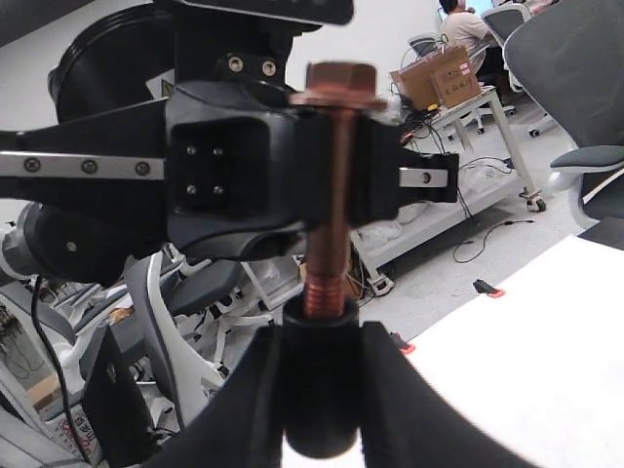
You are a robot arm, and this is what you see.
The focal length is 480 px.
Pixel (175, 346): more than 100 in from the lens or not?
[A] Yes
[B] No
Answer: B
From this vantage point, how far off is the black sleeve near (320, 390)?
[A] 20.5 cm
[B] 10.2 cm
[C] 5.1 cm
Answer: B
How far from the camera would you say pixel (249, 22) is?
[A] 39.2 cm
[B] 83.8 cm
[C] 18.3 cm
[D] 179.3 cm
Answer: C
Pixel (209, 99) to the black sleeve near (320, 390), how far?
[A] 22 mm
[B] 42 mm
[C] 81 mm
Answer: C
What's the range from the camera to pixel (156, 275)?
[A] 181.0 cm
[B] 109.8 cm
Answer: B
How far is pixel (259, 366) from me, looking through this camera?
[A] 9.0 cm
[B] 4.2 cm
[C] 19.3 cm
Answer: A
